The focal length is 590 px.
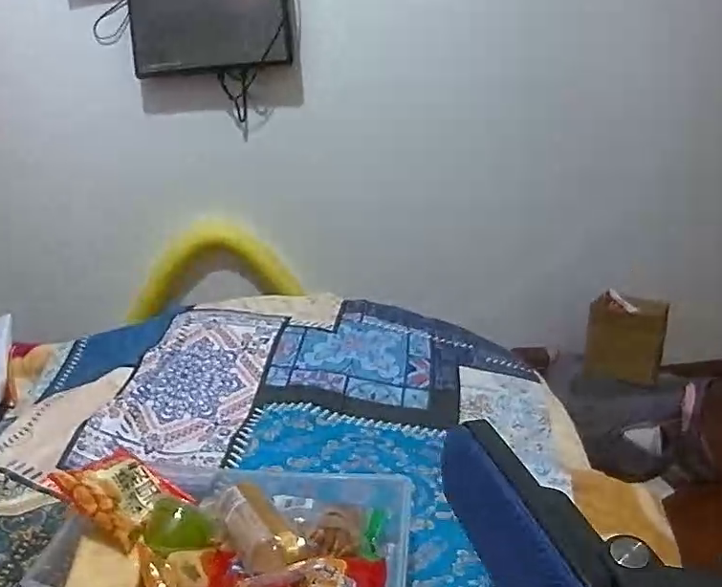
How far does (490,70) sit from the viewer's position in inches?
55.45

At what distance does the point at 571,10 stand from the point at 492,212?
1.902 feet

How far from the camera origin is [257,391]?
66.3 centimetres

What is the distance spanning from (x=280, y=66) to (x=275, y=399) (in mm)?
1004

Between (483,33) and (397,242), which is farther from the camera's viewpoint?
(397,242)

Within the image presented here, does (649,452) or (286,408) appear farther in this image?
(649,452)

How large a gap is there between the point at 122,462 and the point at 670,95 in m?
1.62

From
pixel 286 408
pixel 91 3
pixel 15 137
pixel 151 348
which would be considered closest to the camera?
pixel 286 408

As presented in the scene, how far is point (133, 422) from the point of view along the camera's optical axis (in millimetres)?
604

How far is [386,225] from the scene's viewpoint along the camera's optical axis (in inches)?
60.90

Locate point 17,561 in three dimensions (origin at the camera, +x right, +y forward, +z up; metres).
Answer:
(-0.294, 0.433, -0.254)

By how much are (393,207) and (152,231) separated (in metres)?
0.65

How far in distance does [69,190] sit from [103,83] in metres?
0.32

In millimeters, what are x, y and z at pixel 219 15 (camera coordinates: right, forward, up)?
(-306, 1263, 658)

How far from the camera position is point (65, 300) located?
159.7cm

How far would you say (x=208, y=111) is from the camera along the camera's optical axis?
1425 millimetres

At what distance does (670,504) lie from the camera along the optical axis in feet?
4.11

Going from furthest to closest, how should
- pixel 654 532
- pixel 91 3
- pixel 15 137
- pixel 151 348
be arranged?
pixel 15 137 → pixel 91 3 → pixel 151 348 → pixel 654 532

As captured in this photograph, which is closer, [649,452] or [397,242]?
[649,452]

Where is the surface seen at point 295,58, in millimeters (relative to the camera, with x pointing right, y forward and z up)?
(-143, 1384, 579)

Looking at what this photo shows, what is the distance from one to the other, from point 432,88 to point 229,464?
1.14 meters

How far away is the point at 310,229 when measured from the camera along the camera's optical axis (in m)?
1.55

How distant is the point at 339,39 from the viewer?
1.37 m
